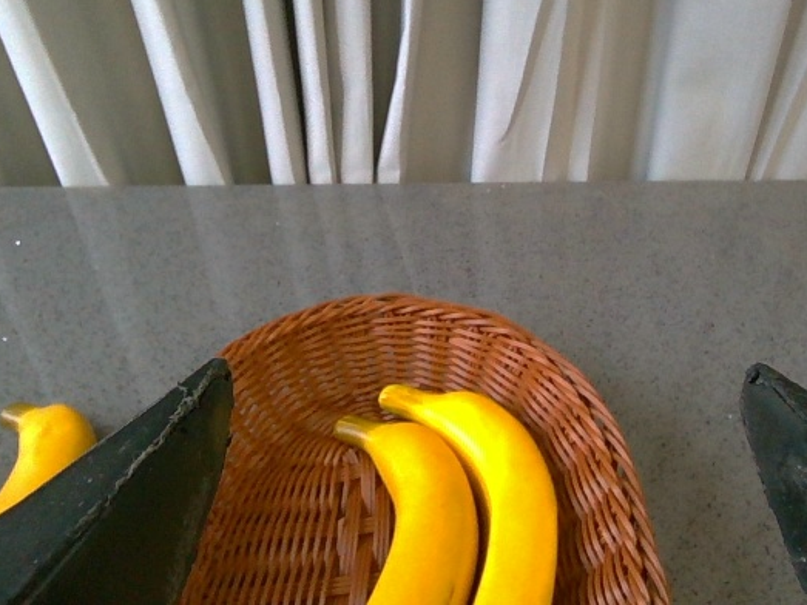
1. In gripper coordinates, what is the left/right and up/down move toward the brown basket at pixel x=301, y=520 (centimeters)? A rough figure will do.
left by 8 centimeters, then down by 21 centimeters
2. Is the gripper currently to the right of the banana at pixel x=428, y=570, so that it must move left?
yes
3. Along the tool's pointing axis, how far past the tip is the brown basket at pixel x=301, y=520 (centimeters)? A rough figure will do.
approx. 12 centimeters
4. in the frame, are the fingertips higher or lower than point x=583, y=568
higher
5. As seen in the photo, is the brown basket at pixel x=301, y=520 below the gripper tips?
yes
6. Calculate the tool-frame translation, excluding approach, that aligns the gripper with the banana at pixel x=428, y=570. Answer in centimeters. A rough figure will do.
left by 1 centimeter, then down by 17 centimeters
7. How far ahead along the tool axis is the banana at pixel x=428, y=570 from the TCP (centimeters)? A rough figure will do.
approx. 7 centimeters
